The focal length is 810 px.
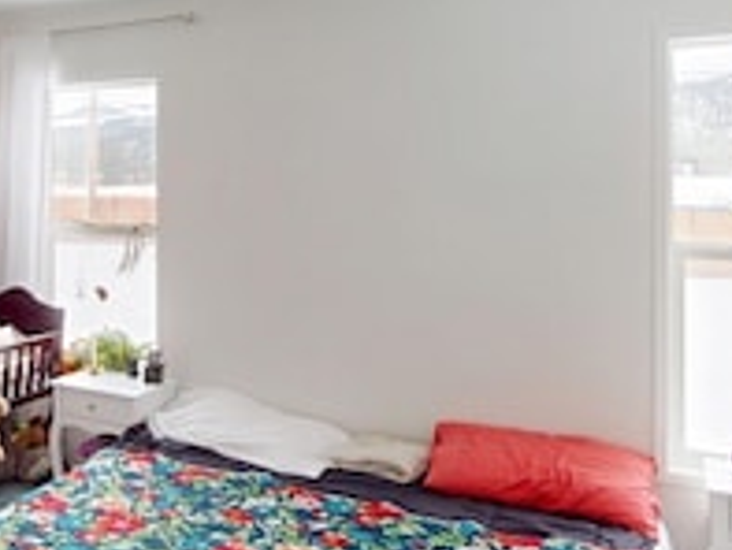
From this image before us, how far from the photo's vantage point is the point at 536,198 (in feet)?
11.3

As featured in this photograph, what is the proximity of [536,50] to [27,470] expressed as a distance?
289cm

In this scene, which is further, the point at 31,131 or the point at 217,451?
the point at 31,131

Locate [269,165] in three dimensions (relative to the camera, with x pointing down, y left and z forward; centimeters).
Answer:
(-49, 46, 368)

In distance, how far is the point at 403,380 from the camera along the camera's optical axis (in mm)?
3648

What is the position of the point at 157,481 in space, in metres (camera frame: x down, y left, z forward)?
(0.74, 0.77, 2.93)

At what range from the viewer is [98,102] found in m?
3.93

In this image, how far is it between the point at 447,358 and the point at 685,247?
90cm

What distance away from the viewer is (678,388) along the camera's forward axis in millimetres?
3472

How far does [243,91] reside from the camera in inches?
144

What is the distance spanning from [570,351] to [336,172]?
1.08m

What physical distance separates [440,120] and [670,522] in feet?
5.26

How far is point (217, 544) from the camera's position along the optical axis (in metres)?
2.53

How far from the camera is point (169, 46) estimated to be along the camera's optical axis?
3.72 metres

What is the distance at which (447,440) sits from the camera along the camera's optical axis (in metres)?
3.35

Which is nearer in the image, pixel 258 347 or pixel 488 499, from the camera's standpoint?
pixel 488 499

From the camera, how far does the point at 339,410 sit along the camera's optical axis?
3.73m

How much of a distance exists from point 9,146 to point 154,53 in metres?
0.92

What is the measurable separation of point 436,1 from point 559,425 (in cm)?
167

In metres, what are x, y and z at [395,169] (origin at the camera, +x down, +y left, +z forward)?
(-0.45, -0.06, 3.56)

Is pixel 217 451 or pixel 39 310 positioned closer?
pixel 217 451
